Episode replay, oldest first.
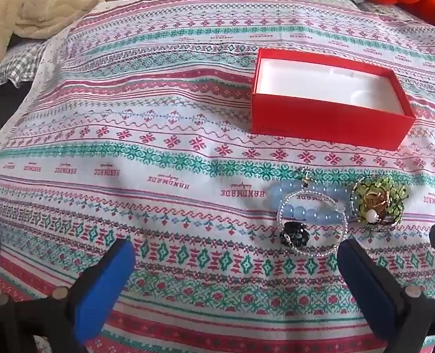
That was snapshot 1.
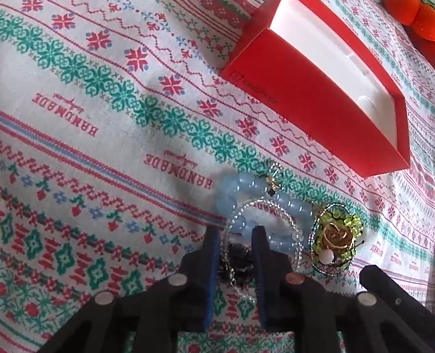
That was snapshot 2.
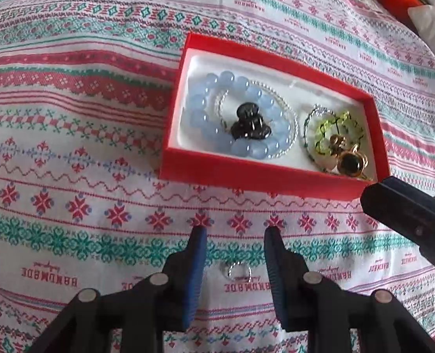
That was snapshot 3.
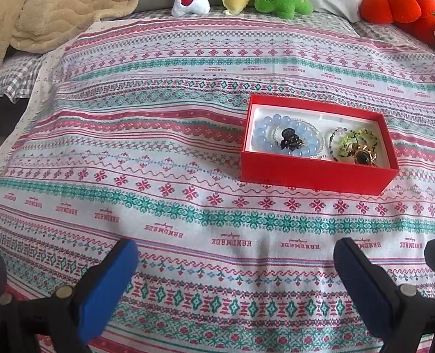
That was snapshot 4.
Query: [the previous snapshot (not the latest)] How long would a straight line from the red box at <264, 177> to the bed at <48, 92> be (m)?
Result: 0.172
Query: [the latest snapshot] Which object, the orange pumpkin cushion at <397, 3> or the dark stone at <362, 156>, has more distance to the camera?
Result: orange pumpkin cushion
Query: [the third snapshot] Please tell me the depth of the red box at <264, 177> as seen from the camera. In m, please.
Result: 0.151
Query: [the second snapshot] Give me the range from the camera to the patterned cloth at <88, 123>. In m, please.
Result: 0.106
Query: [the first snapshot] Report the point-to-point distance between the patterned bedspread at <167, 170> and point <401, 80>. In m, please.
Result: 0.383
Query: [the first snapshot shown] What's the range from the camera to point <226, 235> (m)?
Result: 0.191
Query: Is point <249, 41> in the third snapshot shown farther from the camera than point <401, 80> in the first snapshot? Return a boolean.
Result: False
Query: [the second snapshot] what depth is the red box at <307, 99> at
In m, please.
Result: 0.149
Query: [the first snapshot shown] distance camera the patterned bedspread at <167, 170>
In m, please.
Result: 0.231
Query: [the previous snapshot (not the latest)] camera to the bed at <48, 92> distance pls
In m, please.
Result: 0.143
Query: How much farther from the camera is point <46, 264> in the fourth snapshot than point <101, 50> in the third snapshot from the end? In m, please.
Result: 0.107
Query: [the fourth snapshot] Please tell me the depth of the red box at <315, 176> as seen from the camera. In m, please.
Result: 0.242
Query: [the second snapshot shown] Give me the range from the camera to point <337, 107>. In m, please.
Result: 0.142
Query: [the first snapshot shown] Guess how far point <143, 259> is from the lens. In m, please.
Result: 0.188
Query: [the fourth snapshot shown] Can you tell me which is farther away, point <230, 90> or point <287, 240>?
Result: point <230, 90>
